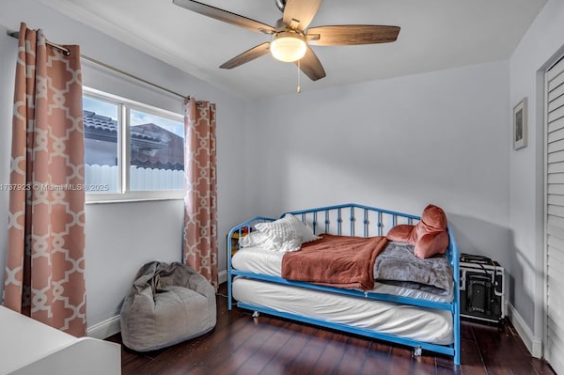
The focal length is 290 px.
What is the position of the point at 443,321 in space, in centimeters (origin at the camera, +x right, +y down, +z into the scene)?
(111, 92, 195)

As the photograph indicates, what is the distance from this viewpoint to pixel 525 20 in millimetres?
2037

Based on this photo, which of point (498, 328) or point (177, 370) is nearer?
point (177, 370)

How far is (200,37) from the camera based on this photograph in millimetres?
2368

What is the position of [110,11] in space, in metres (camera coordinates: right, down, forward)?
(-1.20, -1.23, 2.04)

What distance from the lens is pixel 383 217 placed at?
323 centimetres

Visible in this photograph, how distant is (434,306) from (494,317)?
37.0 inches

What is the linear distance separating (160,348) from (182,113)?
6.90 ft

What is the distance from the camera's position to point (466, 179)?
2873mm

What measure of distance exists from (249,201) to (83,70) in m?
2.34

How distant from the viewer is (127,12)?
2.05m

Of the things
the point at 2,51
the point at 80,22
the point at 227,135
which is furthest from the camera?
the point at 227,135

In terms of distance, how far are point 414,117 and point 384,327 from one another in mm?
2157

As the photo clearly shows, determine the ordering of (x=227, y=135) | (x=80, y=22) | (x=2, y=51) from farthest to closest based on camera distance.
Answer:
(x=227, y=135)
(x=80, y=22)
(x=2, y=51)

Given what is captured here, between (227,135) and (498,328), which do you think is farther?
(227,135)

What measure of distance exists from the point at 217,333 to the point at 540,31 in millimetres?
3269

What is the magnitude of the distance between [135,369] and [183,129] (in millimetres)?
2117

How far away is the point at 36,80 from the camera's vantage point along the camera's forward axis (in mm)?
1801

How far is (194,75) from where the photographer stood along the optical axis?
10.0 feet

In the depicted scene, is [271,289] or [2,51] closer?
[2,51]

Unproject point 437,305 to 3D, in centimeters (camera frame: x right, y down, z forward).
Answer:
(108, 82, 197)

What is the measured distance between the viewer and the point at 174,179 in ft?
9.71

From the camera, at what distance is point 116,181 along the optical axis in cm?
243
